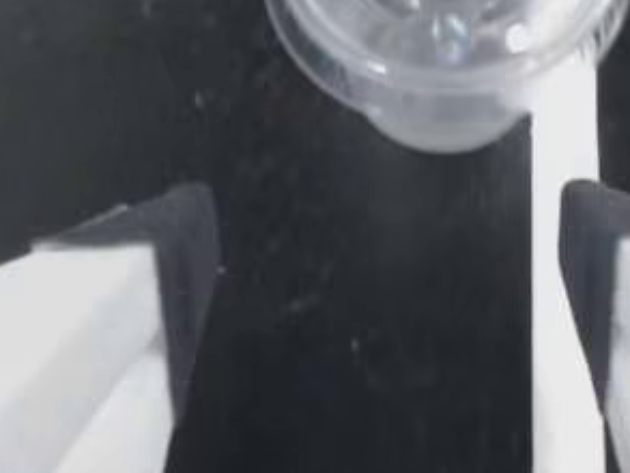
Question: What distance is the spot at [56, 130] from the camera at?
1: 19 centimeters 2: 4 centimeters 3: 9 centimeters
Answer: 1: 19 centimeters

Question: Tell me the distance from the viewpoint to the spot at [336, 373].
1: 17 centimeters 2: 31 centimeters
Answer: 1: 17 centimeters

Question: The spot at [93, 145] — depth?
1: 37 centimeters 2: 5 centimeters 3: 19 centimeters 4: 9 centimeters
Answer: 3: 19 centimeters

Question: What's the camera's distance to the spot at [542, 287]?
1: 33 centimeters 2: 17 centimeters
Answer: 2: 17 centimeters

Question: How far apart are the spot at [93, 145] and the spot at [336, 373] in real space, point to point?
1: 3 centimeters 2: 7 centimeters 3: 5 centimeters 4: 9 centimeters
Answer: 3: 5 centimeters

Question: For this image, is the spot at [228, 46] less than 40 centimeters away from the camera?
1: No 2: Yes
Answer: 2: Yes

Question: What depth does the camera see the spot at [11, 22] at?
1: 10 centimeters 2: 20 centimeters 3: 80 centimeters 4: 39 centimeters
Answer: 2: 20 centimeters

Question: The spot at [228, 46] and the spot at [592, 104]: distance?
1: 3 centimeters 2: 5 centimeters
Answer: 2: 5 centimeters

